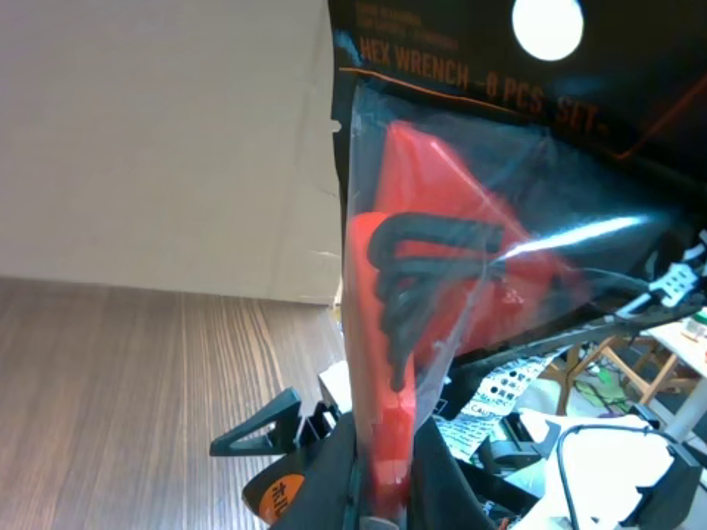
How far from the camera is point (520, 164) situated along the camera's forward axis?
0.094 metres

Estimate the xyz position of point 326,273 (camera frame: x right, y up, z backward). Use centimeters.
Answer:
(-5.2, -1.6, -94.1)

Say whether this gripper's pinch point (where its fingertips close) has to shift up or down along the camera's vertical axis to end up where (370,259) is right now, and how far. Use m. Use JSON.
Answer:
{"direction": "up", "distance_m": 0.035}

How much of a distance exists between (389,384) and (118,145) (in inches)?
30.04

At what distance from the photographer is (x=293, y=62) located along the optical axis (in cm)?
72.9

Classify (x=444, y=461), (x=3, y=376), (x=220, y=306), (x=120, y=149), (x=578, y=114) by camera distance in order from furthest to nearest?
(x=220, y=306)
(x=120, y=149)
(x=3, y=376)
(x=578, y=114)
(x=444, y=461)

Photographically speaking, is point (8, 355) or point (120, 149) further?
point (120, 149)

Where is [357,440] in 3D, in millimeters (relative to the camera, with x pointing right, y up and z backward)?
(1, -31, -83)

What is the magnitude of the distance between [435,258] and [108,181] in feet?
2.559

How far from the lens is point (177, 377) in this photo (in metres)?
0.697

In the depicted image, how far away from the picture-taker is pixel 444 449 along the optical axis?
2.93 inches

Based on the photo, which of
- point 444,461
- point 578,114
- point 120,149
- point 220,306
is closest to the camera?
point 444,461

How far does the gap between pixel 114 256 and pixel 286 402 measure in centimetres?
55.3

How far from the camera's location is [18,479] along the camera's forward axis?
1.685 ft

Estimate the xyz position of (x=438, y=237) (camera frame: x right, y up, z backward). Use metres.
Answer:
(0.017, 0.005, -0.092)

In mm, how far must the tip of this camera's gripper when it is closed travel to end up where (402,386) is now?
17

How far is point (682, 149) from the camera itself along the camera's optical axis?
8.8 centimetres

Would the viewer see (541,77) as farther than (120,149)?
No

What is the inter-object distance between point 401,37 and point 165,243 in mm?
806

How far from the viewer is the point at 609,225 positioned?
0.095 metres

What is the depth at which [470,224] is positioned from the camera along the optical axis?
93mm

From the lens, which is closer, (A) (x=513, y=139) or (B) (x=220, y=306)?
(A) (x=513, y=139)

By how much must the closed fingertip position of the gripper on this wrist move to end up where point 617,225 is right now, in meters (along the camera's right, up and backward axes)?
(0.049, 0.042, 0.000)

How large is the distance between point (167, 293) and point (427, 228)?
0.848 meters

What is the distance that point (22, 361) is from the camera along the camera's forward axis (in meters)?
0.650

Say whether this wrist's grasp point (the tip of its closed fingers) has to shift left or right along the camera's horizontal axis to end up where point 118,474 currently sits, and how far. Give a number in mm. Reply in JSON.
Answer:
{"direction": "left", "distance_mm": 266}

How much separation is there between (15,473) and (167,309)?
0.341 meters
